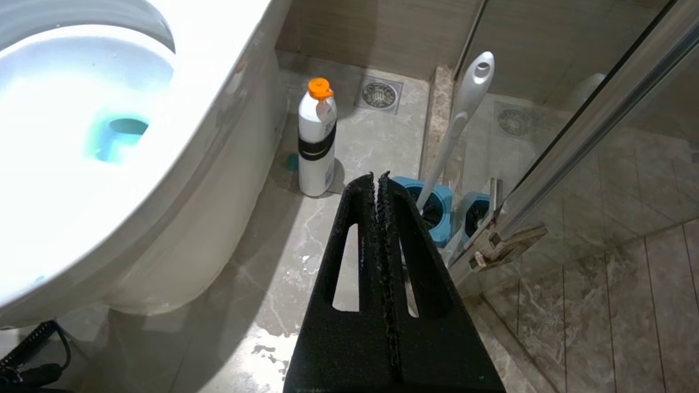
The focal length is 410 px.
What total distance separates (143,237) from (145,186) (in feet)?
0.21

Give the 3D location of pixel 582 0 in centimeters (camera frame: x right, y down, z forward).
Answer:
(39.7, -33.5, 72.9)

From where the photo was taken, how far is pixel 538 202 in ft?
1.16

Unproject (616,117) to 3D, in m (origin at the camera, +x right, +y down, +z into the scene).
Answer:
(0.163, -0.048, 0.260)

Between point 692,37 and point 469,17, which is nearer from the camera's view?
point 692,37

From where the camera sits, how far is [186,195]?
42.7cm

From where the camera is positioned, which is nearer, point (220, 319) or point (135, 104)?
point (135, 104)

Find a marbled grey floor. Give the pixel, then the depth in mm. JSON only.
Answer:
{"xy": [282, 286], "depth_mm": 687}

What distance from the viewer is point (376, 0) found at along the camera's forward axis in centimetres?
81.8

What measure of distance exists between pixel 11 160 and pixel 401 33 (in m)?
0.71

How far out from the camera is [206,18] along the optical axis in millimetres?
440

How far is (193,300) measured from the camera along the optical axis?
65.7 centimetres

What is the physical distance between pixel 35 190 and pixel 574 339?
80.8cm

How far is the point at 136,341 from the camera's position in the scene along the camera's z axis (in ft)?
2.04

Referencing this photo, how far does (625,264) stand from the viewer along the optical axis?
749 mm

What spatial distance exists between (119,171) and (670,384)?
0.85 metres

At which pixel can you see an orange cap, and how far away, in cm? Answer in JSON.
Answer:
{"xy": [319, 88], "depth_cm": 57.4}

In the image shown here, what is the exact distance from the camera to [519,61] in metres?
0.85

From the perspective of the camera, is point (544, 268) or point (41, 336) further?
point (544, 268)
